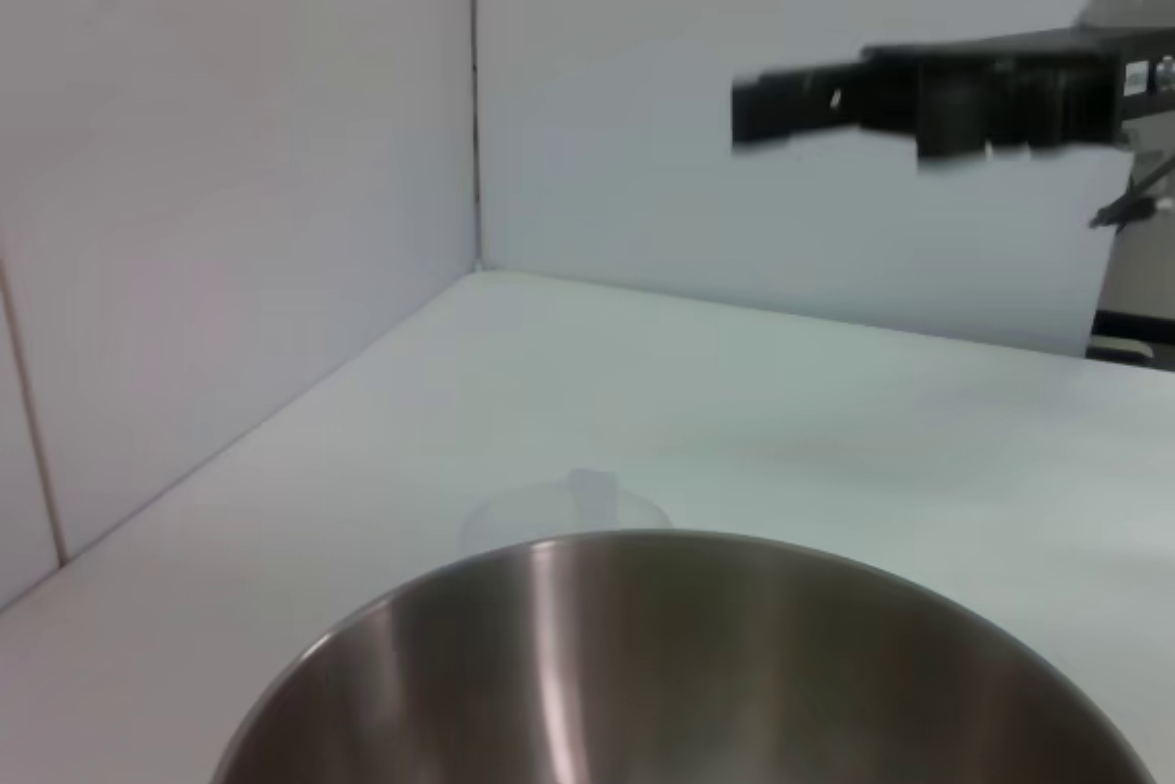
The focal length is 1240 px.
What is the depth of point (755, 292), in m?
0.798
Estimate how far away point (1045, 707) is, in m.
0.325
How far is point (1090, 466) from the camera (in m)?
0.633
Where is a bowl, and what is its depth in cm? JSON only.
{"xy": [582, 691], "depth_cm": 38.1}
